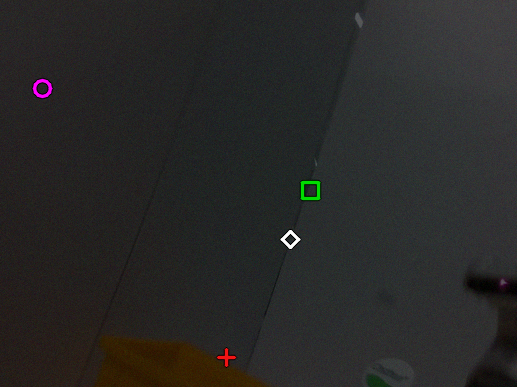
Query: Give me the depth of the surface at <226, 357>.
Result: Roughly 823 mm from the viewpoint.
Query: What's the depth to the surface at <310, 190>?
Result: Roughly 950 mm from the viewpoint.
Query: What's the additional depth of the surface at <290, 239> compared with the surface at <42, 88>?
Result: Depth difference is 479 mm.
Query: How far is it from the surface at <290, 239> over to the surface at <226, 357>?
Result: I get 244 mm.
